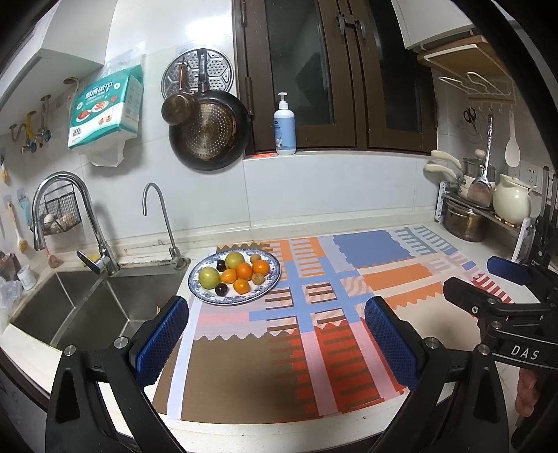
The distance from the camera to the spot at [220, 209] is sixty-two centimetres.
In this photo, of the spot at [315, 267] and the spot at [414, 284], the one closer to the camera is the spot at [414, 284].
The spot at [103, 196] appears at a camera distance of fifty-five centimetres.
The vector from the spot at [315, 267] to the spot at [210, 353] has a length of thirty-one centimetres.
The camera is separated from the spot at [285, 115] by fifty-three centimetres.
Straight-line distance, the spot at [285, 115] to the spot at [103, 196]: sixty-five centimetres.
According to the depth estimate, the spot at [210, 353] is thirty centimetres from the camera.
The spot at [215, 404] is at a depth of twenty-two centimetres.
